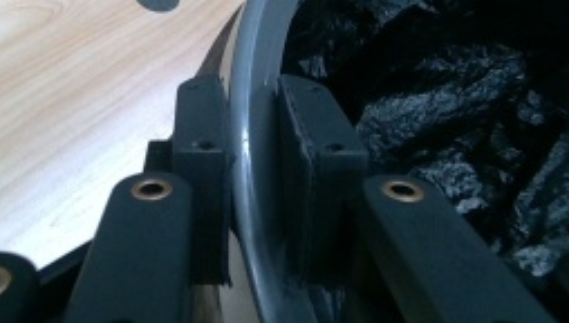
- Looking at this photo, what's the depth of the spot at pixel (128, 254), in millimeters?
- 61 mm.
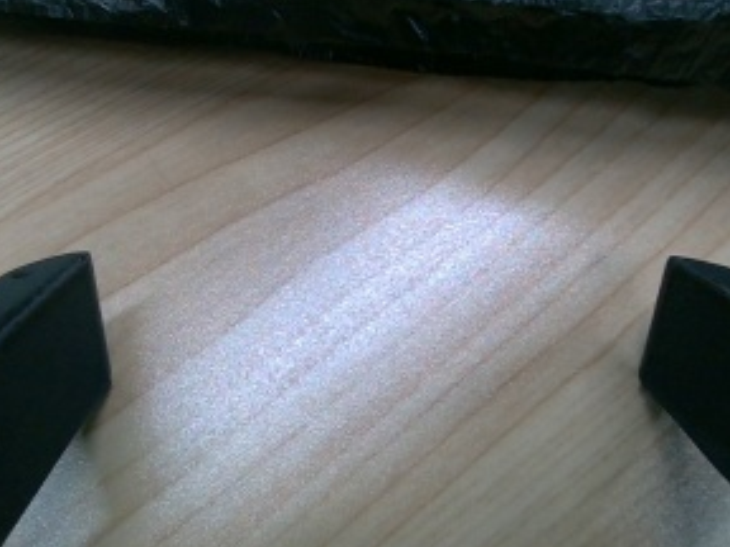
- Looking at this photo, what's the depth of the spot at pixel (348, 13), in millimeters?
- 94 mm.
